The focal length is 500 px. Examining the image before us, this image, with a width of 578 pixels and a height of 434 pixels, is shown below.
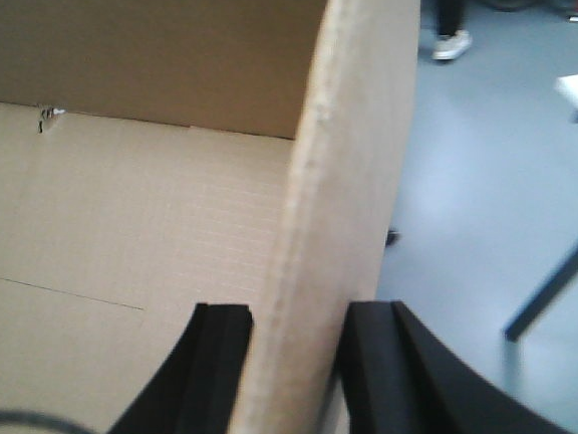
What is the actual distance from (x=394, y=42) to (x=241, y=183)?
20.5 centimetres

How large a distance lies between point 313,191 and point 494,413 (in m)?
0.04

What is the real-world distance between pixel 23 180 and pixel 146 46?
0.551ft

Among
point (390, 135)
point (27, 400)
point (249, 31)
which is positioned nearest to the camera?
point (390, 135)

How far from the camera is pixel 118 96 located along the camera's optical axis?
0.32m

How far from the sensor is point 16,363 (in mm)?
327

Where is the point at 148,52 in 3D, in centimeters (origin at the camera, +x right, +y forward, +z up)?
(-7.7, 27.0, 9.0)

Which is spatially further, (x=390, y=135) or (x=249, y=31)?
(x=249, y=31)

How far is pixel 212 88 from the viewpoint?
29.3cm

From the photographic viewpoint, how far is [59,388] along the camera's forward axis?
1.047 ft

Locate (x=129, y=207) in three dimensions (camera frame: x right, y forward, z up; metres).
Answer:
(-0.111, 0.345, 0.007)

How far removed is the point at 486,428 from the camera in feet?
0.22

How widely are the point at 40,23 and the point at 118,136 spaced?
109mm

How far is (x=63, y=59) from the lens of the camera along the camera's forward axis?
0.30 m

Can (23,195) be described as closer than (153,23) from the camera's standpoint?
No

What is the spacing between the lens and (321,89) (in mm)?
88

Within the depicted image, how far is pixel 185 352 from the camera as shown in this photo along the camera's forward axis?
0.318 feet

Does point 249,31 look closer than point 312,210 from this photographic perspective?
No

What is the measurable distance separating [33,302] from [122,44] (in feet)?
0.60

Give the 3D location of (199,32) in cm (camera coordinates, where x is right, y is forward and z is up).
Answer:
(-4.5, 24.6, 9.3)

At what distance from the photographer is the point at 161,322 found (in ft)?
1.04

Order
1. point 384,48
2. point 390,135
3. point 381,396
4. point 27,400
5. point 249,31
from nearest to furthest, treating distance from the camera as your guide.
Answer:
point 381,396 < point 384,48 < point 390,135 < point 249,31 < point 27,400

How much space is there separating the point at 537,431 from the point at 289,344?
3.7 cm
